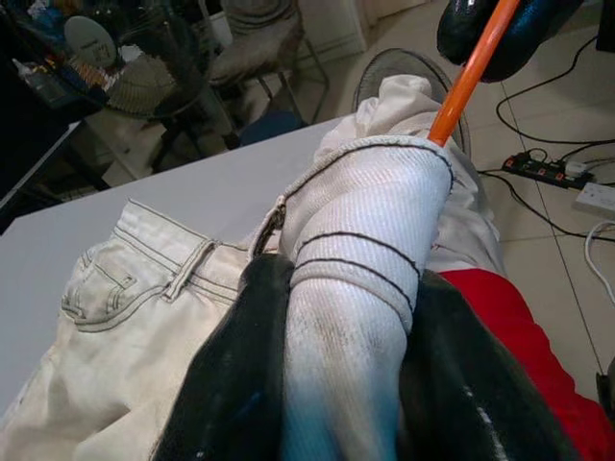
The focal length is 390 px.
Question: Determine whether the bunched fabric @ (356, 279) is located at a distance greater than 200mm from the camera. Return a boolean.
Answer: false

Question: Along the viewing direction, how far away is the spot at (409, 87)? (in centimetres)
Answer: Somewhere near 40.7cm.

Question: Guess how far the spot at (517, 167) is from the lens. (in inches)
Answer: 45.5in from the camera.

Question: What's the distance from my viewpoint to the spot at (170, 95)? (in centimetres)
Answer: Its depth is about 88.8cm.

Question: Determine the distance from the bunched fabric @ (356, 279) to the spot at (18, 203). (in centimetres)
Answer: That's roughly 97.0cm.

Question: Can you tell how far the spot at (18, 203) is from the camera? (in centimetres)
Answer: 80.6cm or so.

